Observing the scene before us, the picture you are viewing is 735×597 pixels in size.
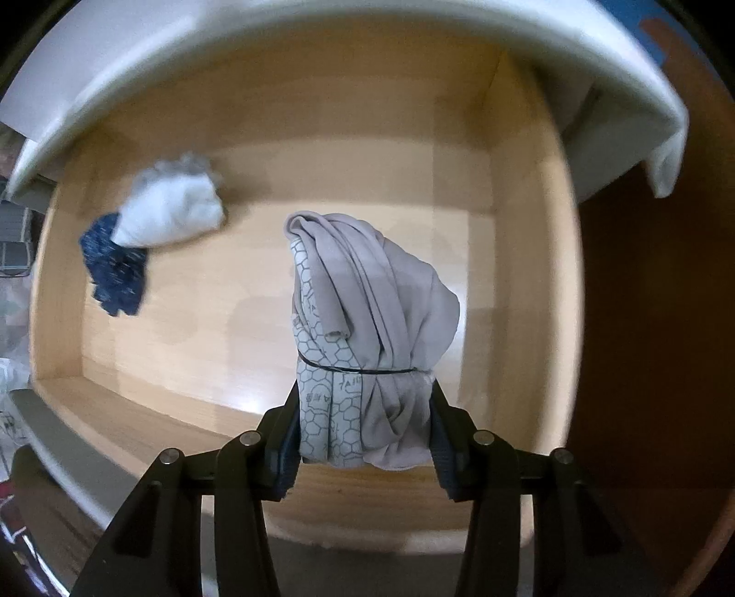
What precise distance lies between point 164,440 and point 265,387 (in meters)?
0.09

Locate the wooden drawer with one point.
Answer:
(528, 275)

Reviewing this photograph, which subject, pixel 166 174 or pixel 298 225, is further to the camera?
pixel 166 174

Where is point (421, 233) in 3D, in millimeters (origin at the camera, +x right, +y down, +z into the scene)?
(35, -58, 199)

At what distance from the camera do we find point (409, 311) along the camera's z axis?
3.62 inches

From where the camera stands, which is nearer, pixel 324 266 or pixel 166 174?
pixel 324 266

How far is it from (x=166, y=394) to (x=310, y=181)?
0.24 metres

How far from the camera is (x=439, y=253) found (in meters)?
0.20

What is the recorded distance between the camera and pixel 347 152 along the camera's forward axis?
0.687 ft

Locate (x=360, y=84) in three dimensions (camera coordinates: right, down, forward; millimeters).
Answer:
(-12, -213, 199)

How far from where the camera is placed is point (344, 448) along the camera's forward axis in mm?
84

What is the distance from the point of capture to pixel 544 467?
63 millimetres

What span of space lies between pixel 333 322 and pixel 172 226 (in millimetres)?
206

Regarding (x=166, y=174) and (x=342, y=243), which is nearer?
(x=342, y=243)

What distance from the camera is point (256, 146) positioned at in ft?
0.71

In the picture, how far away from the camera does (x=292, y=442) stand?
7.8 centimetres

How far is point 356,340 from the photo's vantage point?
0.09 meters

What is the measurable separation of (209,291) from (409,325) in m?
0.20
